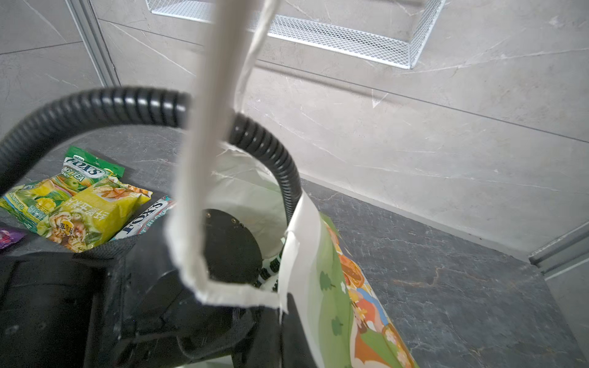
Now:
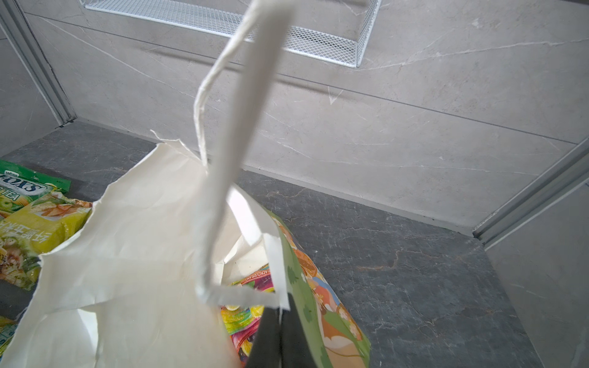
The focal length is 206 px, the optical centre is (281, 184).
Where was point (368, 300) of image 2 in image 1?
[403, 317]
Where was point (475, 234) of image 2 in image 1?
[532, 260]
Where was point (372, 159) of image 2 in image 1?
[414, 167]
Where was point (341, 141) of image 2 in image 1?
[381, 146]
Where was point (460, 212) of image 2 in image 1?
[514, 234]
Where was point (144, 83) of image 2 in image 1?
[191, 82]
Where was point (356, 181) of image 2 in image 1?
[393, 189]
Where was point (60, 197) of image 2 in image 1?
[115, 181]
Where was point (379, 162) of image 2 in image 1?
[422, 171]
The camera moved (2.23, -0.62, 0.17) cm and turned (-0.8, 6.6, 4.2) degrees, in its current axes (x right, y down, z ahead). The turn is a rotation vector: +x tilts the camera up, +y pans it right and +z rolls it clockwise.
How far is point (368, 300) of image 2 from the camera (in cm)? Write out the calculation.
In image 1: (403, 317)
Lens distortion: small, but non-square pixels can throw off triangulation
Depth by eye ≈ 35.2 cm
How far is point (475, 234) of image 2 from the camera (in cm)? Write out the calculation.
In image 1: (532, 260)
Lens distortion: small
With the camera's turn undone = (532, 260) rotated by (0.8, -6.6, -4.2) degrees = (483, 232)
Parallax in x = 483 - 475 = 8 px, too small to triangulate
Depth by eye ≈ 51.4 cm
